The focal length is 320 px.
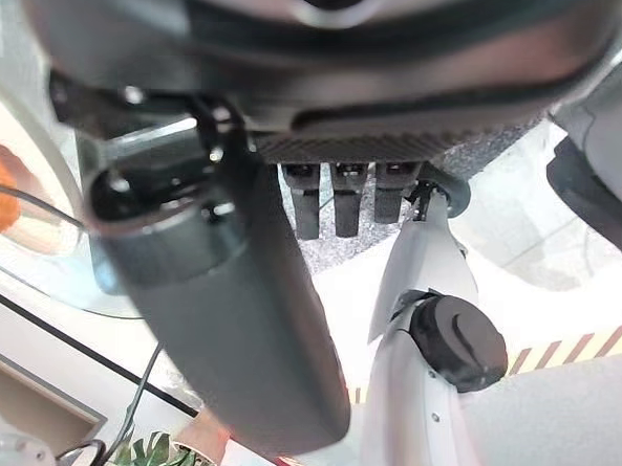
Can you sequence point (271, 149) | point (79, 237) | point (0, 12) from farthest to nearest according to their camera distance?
point (79, 237) → point (0, 12) → point (271, 149)

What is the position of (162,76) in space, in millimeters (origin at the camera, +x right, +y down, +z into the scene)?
(-24, -25, 52)

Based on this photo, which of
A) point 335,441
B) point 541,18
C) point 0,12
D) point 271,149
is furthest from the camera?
point 0,12

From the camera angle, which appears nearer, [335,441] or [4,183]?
[335,441]

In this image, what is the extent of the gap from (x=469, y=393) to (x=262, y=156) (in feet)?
0.886

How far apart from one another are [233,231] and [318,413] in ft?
0.201

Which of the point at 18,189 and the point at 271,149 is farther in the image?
the point at 18,189

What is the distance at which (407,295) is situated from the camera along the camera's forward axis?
0.995 ft

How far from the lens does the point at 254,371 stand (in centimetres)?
7.1

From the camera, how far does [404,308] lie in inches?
11.60

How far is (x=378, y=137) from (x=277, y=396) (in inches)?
2.57

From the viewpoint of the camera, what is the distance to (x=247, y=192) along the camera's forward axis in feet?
0.198

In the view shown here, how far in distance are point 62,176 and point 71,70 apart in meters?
0.241

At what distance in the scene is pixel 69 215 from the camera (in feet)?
0.855

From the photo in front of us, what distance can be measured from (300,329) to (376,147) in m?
0.045

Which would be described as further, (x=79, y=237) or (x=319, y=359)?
(x=79, y=237)

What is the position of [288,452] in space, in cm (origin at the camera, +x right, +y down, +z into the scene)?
(-0.7, 6.8, 9.4)

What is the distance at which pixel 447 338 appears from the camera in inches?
9.60

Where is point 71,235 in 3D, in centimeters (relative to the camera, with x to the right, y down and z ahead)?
(-21.0, 0.2, 28.2)

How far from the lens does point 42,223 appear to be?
0.294 meters

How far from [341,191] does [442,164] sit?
0.589m

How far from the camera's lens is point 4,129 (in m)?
0.233

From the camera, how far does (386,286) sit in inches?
13.43
